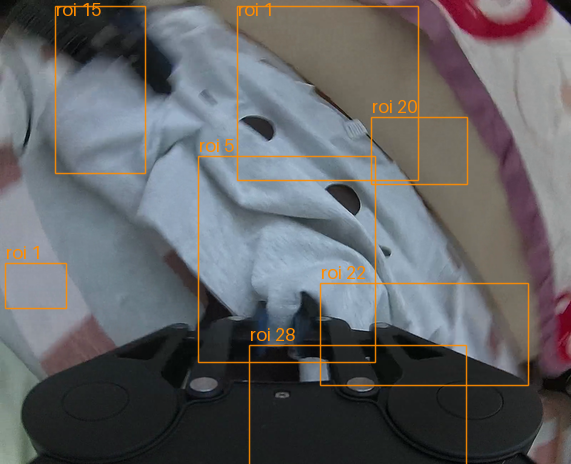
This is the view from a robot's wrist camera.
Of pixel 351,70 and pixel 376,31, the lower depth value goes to pixel 376,31.
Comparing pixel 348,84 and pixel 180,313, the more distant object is pixel 348,84.
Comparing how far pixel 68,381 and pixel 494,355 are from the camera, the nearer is pixel 68,381.
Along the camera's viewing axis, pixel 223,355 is 70 mm out.
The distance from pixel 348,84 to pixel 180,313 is 389 mm.
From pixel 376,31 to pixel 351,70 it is 79 mm.
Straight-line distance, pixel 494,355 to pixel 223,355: 473 mm.
